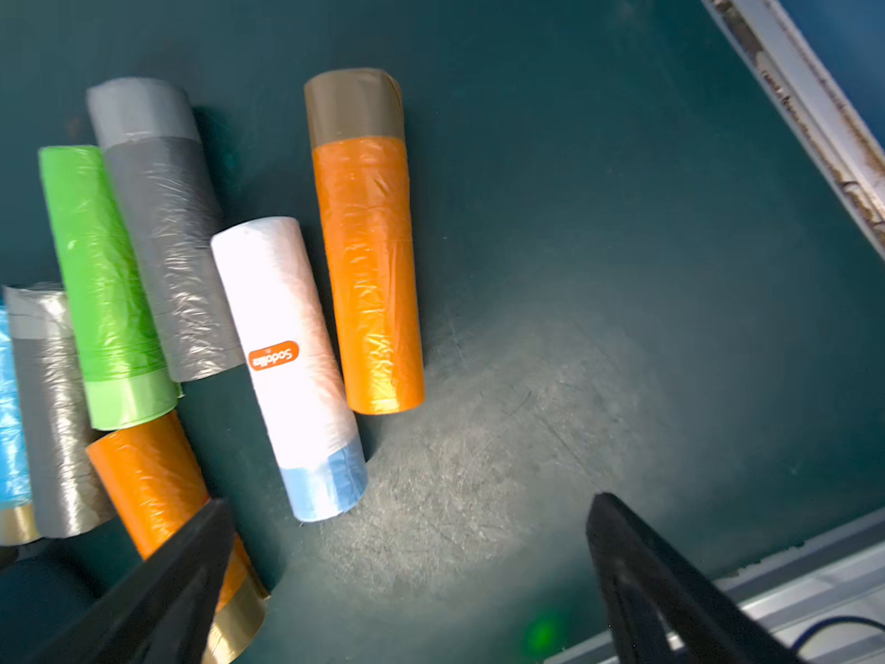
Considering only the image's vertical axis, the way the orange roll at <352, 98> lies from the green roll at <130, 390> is up.
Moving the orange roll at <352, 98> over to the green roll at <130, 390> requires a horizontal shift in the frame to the left.
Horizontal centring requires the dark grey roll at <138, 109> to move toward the right.
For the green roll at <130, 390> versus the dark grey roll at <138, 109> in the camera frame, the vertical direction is down.
